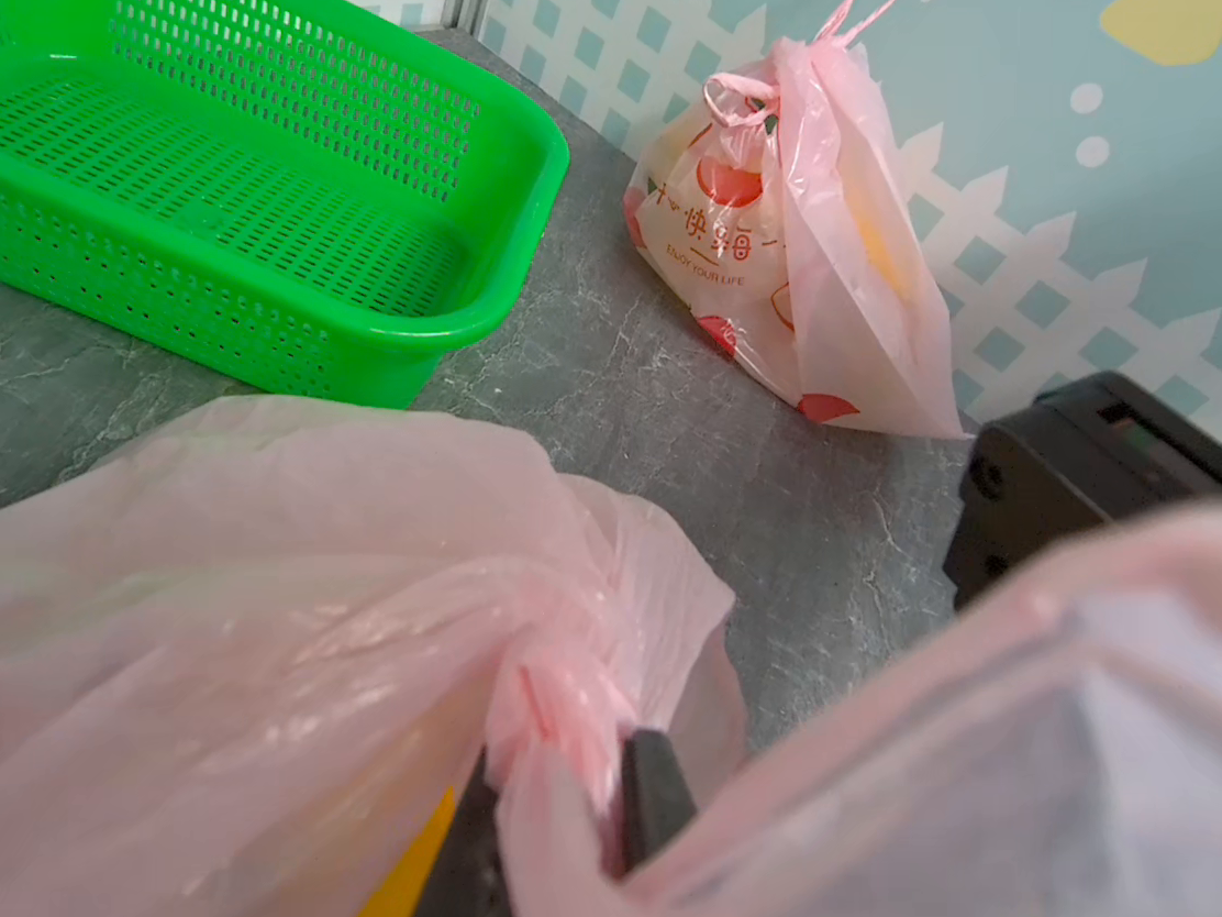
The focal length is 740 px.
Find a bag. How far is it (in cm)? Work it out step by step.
Position in the image: (769, 221)
Edge pixels: (625, 214), (903, 190)
Size in the image = √((903 - 625)² + (214 - 190)²) = 279 px
Real size ≈ 19.5 cm
Distance from the camera = focal length · real size / size in the image = 740 · 19.5 / 279 = 51.7 cm
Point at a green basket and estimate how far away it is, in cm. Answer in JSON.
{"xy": [43, 84], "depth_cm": 46.8}
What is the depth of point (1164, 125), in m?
0.53
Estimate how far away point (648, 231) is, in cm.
55.6
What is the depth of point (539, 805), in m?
0.08
